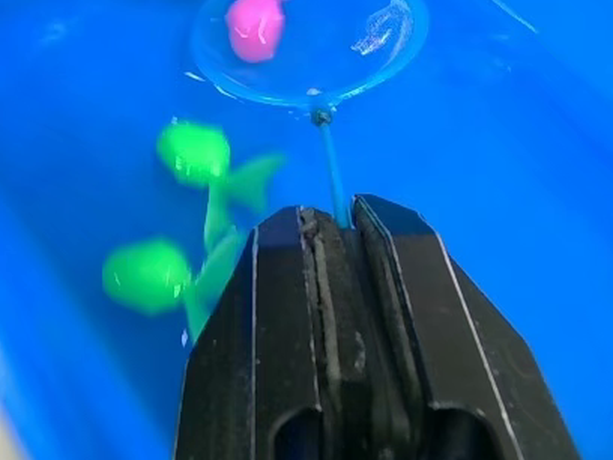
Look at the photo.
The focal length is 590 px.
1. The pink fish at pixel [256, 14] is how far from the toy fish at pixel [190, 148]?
49 mm
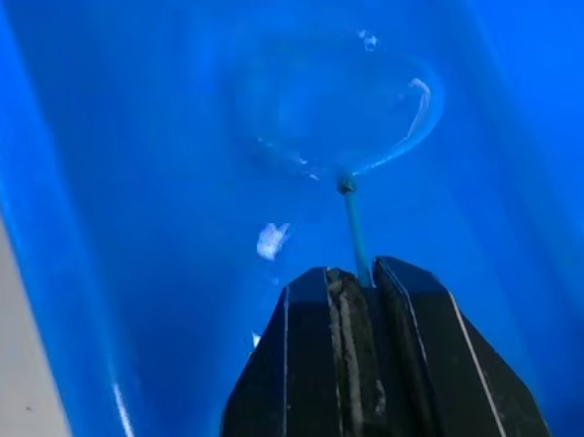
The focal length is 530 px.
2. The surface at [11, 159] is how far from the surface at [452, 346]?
72 mm
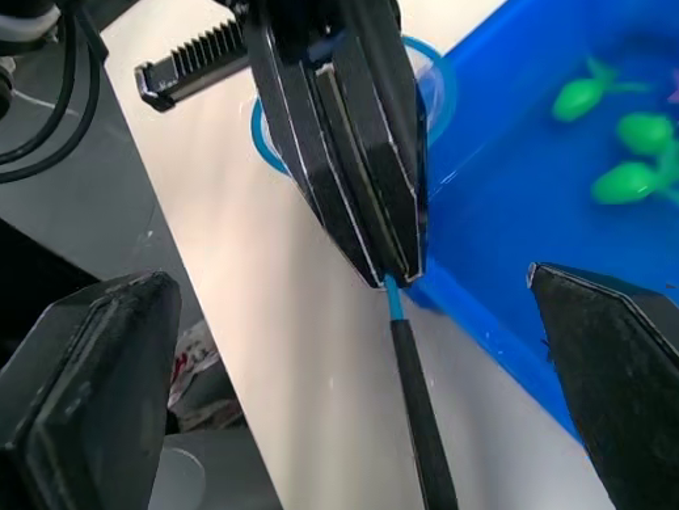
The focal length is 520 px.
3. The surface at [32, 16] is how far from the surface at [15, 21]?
7 mm
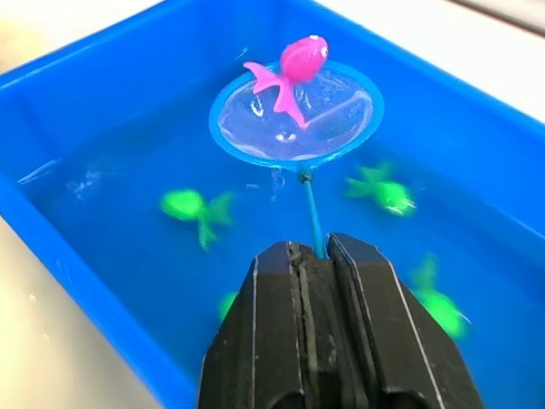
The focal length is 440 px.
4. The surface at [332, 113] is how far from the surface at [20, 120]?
159 mm
